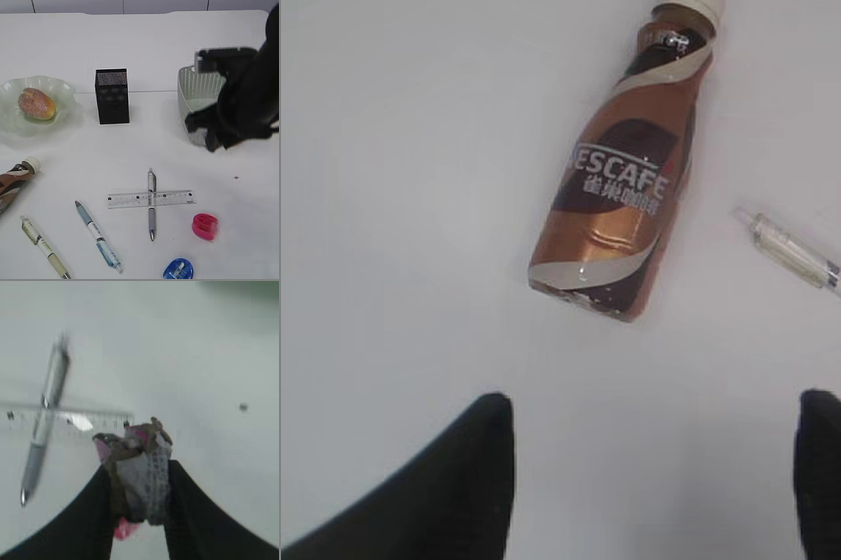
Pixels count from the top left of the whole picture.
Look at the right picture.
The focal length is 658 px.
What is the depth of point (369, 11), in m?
0.35
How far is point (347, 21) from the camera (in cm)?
35.3
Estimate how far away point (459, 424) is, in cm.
10.5
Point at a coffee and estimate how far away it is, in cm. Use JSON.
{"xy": [621, 201], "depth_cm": 29.1}
